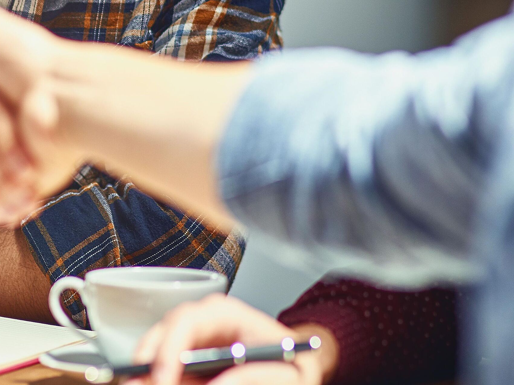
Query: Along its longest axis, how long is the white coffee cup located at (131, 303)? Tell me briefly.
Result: 11.3 cm.
